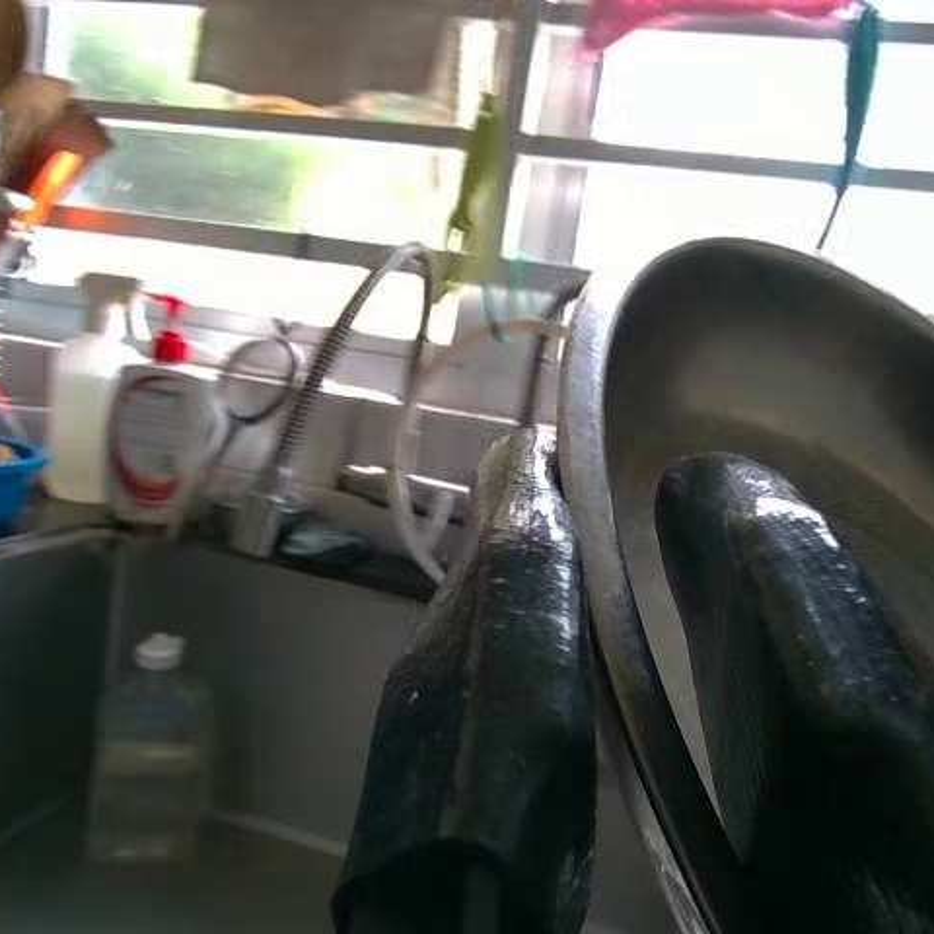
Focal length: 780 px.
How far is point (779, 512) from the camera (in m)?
0.08
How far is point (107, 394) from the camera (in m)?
0.66
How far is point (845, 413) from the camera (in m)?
0.20
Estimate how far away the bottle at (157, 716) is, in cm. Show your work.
Real size ~ 17.9 cm
Endpoints: (142, 861), (166, 635)
Size in pixels = sqrt((166 - 142)**2 + (861 - 635)**2) = 227 px
Distance from the camera = focal length * real size / size in pixels = 780 * 17.9 / 227 = 61.5 cm
